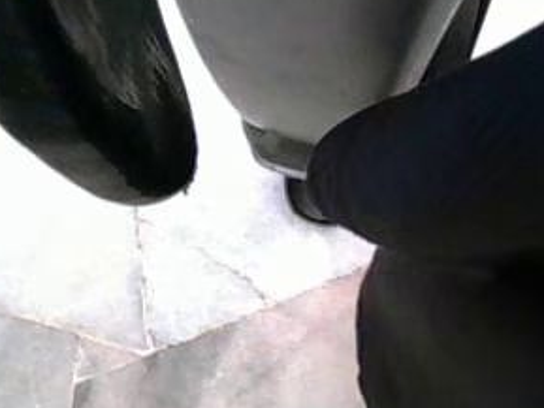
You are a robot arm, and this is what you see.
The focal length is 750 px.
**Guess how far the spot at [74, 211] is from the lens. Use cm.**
~61.2 cm

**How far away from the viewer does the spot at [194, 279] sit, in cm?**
~59.3 cm

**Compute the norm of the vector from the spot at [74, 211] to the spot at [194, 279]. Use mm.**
~107 mm

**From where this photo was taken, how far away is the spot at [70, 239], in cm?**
~60.9 cm

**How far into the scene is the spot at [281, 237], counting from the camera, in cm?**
~58.9 cm

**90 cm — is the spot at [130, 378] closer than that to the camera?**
Yes

